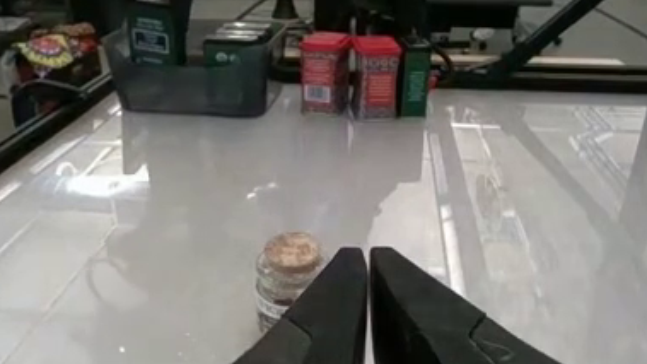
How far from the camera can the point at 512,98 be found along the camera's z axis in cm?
69.1

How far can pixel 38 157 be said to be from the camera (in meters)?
0.530

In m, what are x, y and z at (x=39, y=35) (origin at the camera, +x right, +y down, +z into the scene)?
(-1.514, -0.784, 2.902)

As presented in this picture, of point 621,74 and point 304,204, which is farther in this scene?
point 621,74

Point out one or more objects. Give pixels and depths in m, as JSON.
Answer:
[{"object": "round tan-topped jar", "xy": [291, 276], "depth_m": 0.279}]

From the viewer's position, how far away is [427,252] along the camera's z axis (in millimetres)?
398

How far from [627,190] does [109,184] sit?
0.454 metres

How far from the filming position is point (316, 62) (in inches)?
24.18

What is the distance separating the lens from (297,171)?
0.509 metres

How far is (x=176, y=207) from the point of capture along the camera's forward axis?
17.73 inches

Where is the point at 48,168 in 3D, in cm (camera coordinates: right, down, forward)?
(-25.7, -1.3, 51.1)

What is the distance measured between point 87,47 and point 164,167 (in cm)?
257.5

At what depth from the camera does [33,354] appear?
1.003ft

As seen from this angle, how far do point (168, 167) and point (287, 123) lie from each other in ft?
0.491

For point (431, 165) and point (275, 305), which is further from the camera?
point (431, 165)

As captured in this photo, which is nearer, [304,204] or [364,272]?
[364,272]

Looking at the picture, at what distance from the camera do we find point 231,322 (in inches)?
13.03

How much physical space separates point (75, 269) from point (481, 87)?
54.5 centimetres
